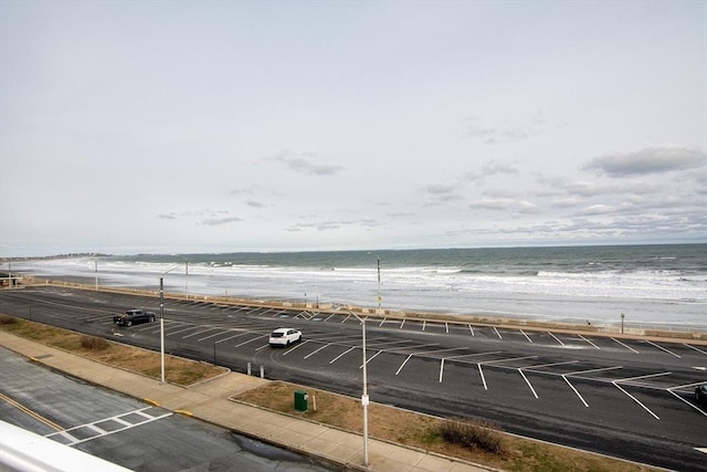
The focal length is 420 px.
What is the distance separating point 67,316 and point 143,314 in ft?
39.6

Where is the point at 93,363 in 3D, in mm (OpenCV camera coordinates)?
(-18676, 9120, 29953)

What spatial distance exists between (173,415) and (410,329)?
83.1 ft

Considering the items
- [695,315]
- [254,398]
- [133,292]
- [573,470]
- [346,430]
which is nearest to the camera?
[573,470]

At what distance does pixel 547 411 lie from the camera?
21.4 meters

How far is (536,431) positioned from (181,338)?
3097cm

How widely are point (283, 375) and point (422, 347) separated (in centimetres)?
1241

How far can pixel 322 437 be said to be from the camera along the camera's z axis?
18.5m

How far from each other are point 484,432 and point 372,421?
17.3 feet

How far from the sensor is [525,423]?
19.9 meters

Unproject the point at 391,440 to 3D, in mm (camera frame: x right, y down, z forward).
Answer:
(1648, 8840, 18047)

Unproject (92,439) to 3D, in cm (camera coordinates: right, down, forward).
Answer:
(-1151, 895, 1838)

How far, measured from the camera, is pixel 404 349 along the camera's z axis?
33.7 m

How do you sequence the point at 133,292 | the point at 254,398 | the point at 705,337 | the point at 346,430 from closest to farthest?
the point at 346,430 → the point at 254,398 → the point at 705,337 → the point at 133,292

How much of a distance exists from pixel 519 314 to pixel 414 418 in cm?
4092

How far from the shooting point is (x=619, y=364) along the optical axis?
97.5 ft

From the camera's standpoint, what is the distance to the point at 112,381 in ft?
85.0

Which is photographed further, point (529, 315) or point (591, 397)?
point (529, 315)

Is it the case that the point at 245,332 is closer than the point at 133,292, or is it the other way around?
the point at 245,332

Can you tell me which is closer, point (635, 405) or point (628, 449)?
point (628, 449)

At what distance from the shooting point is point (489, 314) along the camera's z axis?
56469 mm

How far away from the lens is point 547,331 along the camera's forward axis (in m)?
41.1

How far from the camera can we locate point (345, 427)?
19.4 metres
